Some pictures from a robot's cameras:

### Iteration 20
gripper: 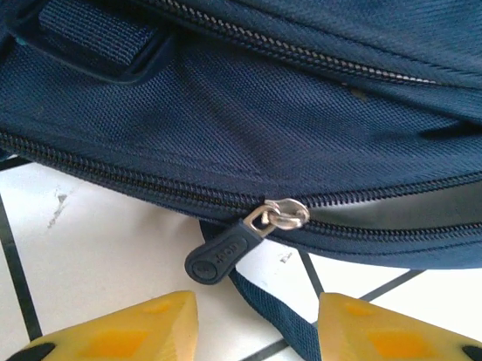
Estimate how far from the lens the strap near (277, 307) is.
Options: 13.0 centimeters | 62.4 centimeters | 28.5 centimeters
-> 13.0 centimeters

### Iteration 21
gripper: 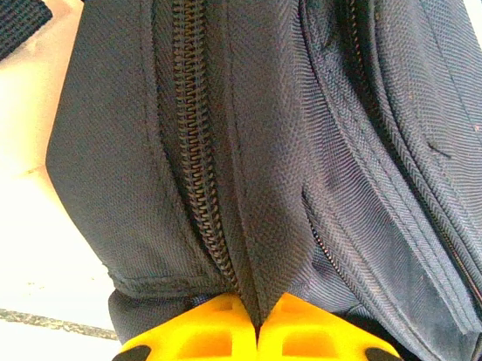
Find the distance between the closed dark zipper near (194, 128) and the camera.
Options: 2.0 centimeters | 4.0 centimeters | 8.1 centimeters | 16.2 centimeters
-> 8.1 centimeters
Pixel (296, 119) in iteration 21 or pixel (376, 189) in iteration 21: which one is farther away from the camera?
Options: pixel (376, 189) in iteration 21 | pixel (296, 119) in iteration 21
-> pixel (376, 189) in iteration 21
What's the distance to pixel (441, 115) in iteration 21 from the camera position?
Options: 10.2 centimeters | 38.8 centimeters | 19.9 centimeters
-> 10.2 centimeters

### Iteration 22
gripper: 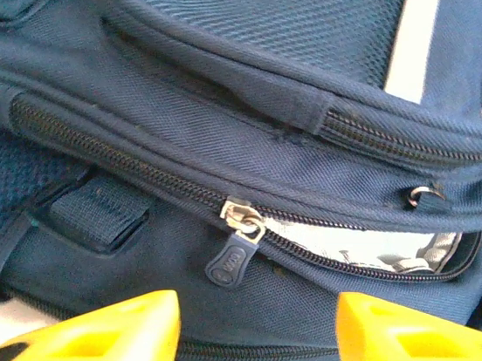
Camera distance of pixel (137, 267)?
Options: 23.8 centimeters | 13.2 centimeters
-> 13.2 centimeters
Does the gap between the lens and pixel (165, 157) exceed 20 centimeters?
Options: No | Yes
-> No
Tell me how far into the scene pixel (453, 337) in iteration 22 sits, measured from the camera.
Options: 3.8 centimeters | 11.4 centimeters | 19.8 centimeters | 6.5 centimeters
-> 6.5 centimeters
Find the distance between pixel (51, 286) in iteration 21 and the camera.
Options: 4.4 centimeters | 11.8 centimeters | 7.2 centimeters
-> 11.8 centimeters
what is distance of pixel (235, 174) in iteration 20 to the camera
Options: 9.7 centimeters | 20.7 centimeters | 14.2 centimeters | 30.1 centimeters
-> 9.7 centimeters
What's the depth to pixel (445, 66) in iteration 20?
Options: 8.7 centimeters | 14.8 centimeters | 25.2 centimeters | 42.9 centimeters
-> 8.7 centimeters
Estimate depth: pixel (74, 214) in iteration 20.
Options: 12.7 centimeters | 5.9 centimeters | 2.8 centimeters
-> 12.7 centimeters
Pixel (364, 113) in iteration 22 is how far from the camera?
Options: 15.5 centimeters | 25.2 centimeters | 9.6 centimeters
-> 9.6 centimeters
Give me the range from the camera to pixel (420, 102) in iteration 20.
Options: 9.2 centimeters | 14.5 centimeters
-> 9.2 centimeters
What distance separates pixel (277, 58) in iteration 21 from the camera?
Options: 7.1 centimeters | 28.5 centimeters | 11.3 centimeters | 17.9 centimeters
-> 7.1 centimeters
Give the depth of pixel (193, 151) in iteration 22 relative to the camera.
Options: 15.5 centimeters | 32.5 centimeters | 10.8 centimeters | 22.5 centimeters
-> 10.8 centimeters
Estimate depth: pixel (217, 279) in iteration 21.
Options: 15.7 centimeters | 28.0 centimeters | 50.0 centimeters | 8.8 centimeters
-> 8.8 centimeters
